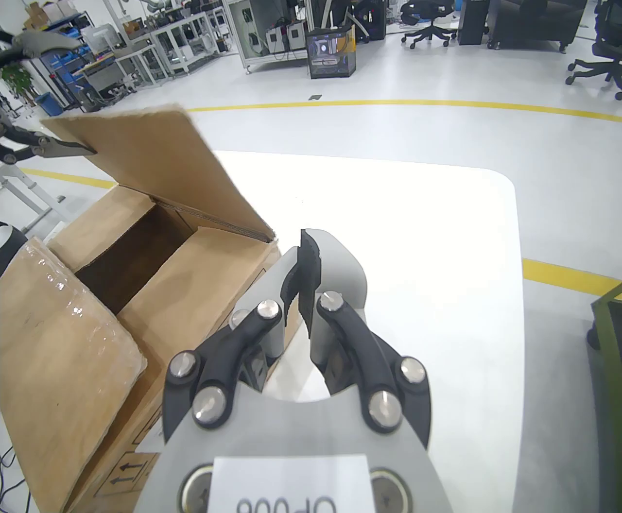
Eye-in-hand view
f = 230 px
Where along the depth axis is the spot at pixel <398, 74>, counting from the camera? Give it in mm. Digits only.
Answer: 2199
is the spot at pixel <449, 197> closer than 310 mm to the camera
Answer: nope
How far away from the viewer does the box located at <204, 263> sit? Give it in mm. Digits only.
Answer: 225
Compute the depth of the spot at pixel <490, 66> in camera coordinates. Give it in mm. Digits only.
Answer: 1960
